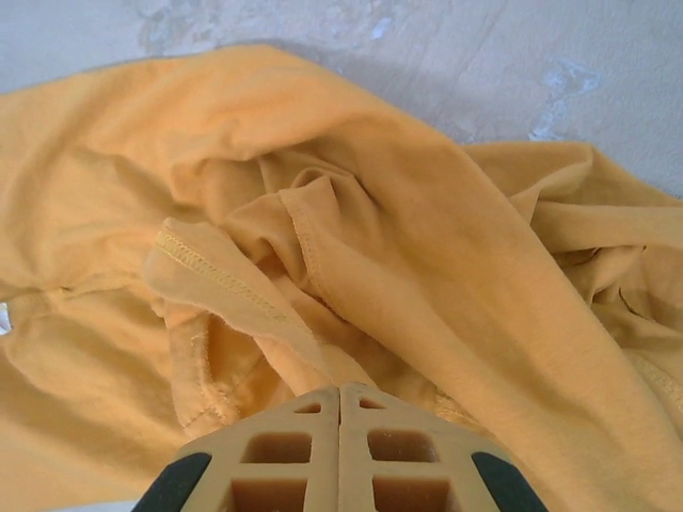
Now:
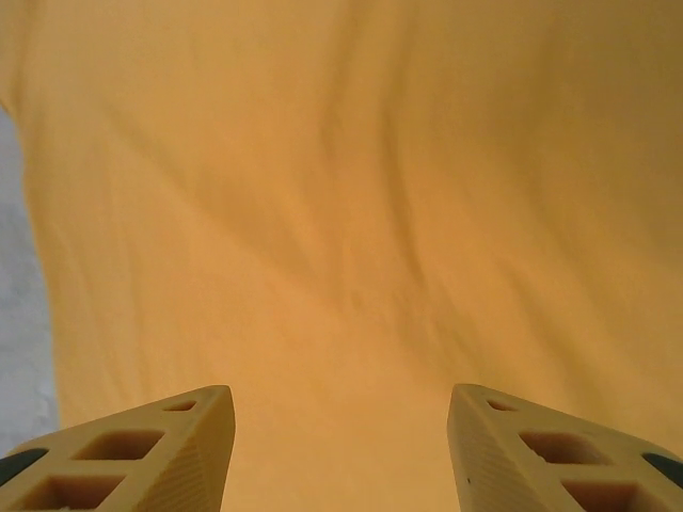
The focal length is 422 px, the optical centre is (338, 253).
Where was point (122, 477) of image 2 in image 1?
on the gripper
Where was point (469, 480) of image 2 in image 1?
on the gripper
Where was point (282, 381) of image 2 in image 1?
out of view
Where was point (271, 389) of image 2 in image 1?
out of view
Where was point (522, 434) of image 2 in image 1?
on the gripper
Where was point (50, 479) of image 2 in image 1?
on the gripper
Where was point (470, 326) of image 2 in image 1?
out of view
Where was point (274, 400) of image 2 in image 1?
out of view
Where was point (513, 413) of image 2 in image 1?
on the gripper
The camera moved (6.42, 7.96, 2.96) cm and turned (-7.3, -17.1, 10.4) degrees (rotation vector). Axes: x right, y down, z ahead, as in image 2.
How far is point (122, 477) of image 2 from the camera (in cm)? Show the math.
In image 1: it moves with the camera, so can't triangulate
Depth by eye ≈ 5.8 cm
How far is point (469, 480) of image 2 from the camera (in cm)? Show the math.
In image 1: it moves with the camera, so can't triangulate
Depth by eye ≈ 7.9 cm
